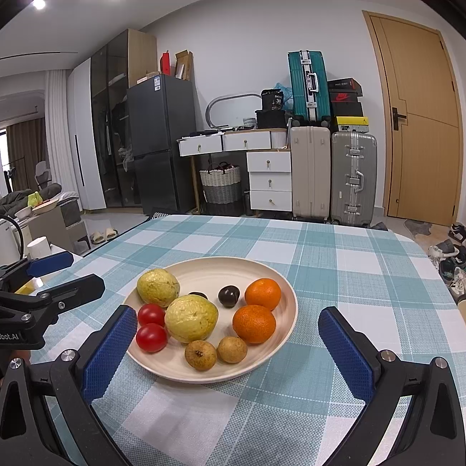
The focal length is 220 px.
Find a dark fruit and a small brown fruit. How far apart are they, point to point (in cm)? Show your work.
Dark fruit: at (228, 295), depth: about 27.4 cm
Small brown fruit: at (200, 355), depth: about 18.4 cm
Offset across the image: about 4.7 cm
Depth offset = 27.4 - 18.4 = 9.0 cm
Distance = sqrt(offset across the image^2 + depth offset^2) = sqrt(4.7^2 + 9.0^2) = 10.2 cm
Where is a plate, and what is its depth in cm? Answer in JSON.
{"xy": [206, 275], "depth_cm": 34.2}
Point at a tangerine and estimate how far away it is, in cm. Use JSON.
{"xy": [254, 322], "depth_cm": 20.8}
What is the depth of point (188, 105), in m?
2.044
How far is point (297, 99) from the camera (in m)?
1.467
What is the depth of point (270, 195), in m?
1.894
